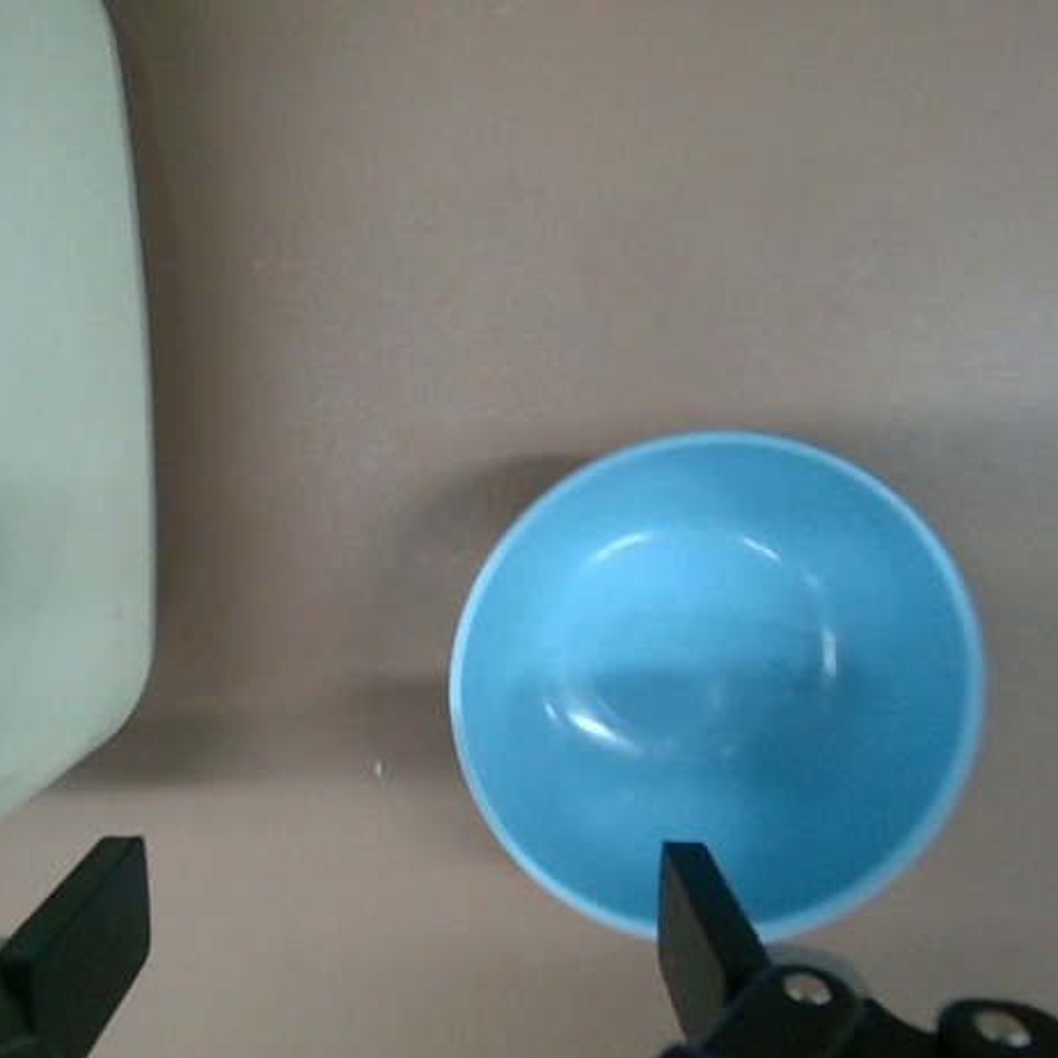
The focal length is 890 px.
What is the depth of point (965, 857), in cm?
28.6
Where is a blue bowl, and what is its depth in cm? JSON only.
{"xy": [717, 642], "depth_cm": 26.7}
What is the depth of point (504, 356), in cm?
27.3
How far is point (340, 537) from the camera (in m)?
0.282
